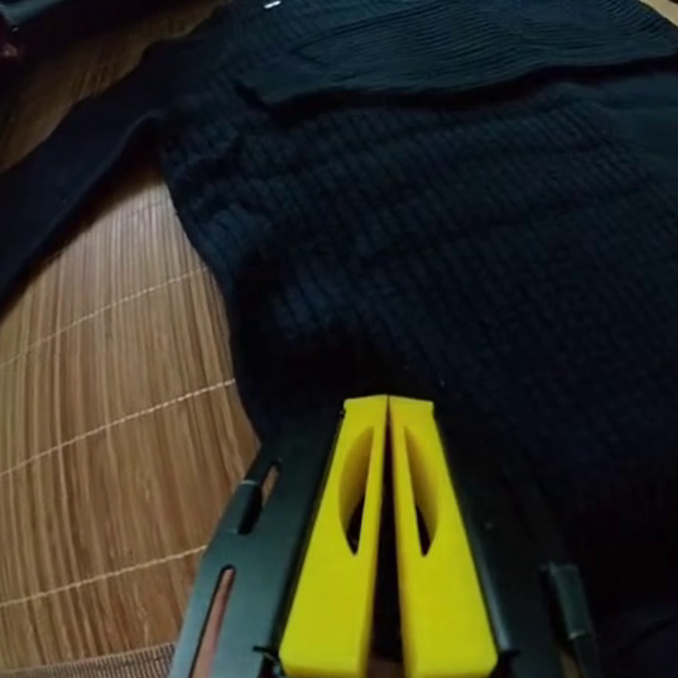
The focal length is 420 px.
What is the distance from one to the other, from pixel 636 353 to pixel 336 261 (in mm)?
172

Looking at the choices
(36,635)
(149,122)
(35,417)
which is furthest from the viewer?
(149,122)

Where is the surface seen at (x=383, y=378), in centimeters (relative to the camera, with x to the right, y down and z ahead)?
(2.1, 1.9, 20.5)

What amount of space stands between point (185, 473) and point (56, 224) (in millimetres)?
250

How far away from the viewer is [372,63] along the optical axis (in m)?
0.333

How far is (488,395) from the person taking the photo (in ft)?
0.621

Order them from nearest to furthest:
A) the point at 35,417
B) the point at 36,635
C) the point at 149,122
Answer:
the point at 36,635 < the point at 35,417 < the point at 149,122

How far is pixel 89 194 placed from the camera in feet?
1.049

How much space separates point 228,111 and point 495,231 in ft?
0.778

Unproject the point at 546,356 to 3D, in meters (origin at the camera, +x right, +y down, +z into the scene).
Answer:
(0.103, 0.006, 0.195)

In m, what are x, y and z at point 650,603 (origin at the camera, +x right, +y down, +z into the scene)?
(0.159, 0.130, 0.149)

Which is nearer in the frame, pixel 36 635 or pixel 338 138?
pixel 36 635

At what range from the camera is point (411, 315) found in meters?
0.217

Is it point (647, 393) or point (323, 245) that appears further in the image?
point (323, 245)

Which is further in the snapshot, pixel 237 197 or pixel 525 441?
pixel 237 197

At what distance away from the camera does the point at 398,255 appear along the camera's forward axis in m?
0.237

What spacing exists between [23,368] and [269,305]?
0.191m

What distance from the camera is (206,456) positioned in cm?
20.9

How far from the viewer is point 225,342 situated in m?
0.240

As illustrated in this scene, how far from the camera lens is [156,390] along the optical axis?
0.760 feet

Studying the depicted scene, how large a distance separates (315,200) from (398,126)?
3.62 inches

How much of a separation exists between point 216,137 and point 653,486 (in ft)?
1.199

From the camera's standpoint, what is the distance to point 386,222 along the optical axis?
250mm
